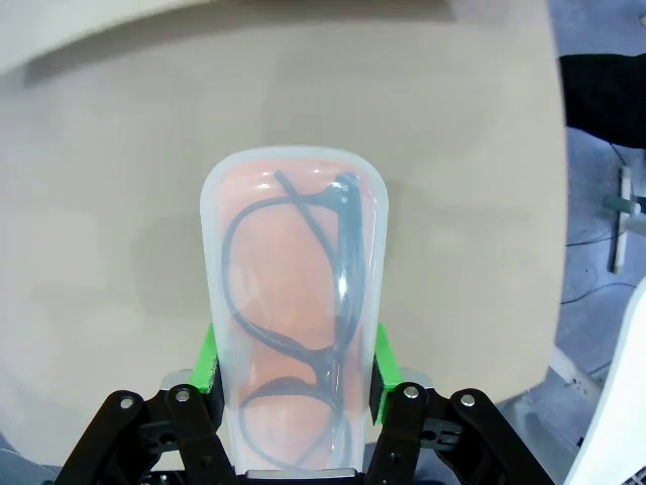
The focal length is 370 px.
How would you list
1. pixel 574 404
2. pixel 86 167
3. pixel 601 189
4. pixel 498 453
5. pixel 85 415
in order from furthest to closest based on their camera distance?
pixel 574 404, pixel 601 189, pixel 85 415, pixel 86 167, pixel 498 453

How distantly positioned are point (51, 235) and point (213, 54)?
0.555ft

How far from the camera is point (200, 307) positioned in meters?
0.241

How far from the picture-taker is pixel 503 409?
1388mm

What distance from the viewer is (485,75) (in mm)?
214

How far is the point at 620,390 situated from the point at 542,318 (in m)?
0.276

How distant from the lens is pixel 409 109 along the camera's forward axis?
0.216 m

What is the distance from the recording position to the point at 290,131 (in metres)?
0.213

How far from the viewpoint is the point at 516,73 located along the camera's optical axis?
0.705 ft

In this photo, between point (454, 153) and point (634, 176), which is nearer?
point (454, 153)

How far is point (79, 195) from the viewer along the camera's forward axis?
206mm

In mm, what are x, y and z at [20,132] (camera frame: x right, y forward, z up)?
(-215, 185, 83)

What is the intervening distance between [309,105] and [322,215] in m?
0.122

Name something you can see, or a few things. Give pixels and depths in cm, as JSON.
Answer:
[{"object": "case", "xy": [292, 232], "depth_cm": 11.5}]

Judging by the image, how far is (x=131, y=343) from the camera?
0.798ft

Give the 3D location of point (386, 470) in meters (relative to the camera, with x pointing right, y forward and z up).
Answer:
(0.014, 0.071, -0.050)

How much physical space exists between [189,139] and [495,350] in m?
0.289

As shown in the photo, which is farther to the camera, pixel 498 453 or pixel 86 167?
pixel 86 167
